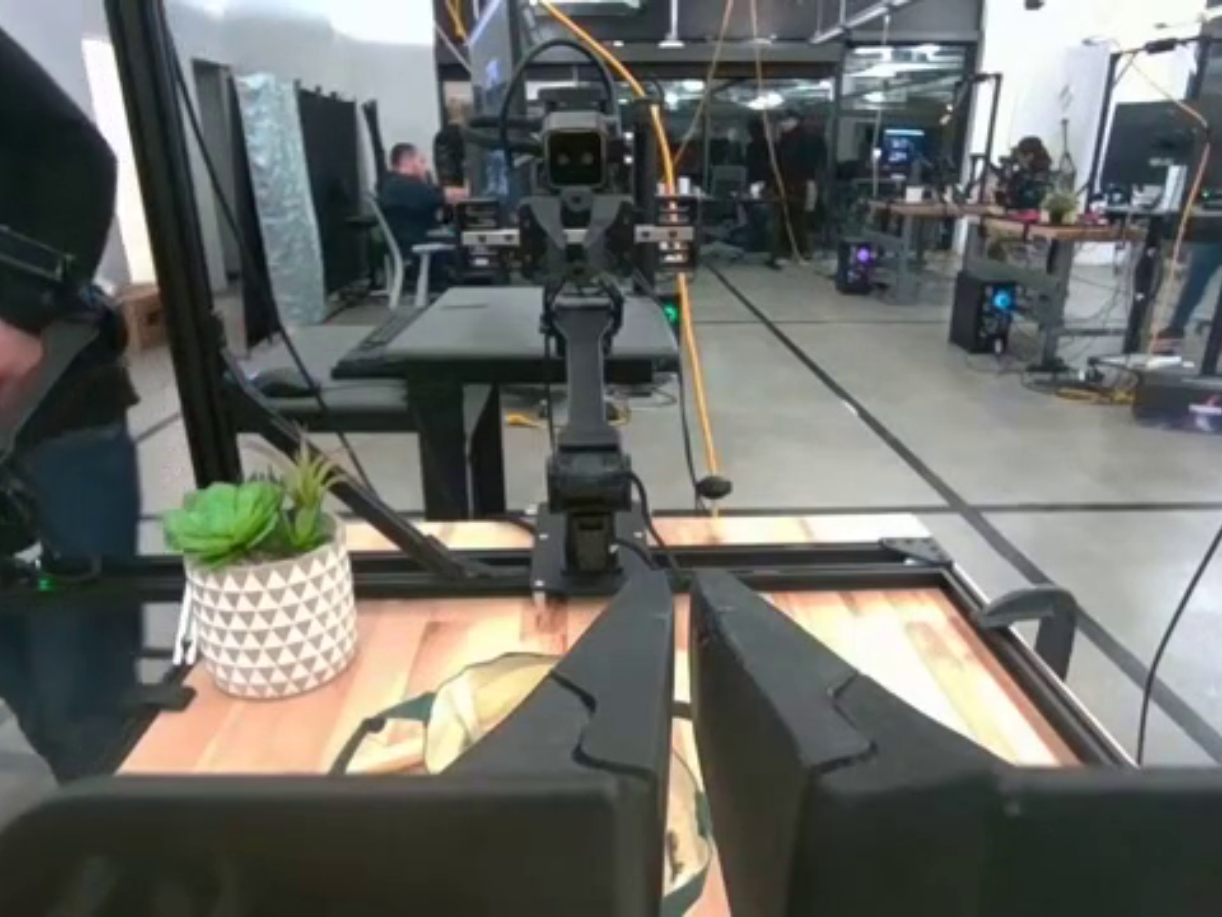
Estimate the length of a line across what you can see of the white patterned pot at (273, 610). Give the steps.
True span ≈ 12.7 cm
Edges: (196, 640), (352, 603)
Apparent span = √((352 − 196)² + (640 − 603)²) = 160 px
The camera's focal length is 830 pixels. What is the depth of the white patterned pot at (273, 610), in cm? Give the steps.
Depth = focal length × true span / apparent span = 830 × 12.7 / 160 = 65.9 cm
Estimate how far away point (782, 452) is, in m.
3.722
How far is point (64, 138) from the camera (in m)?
1.018
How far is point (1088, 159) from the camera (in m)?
5.231
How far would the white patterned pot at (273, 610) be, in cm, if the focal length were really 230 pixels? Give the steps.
Depth = focal length × true span / apparent span = 230 × 12.7 / 160 = 18.3 cm
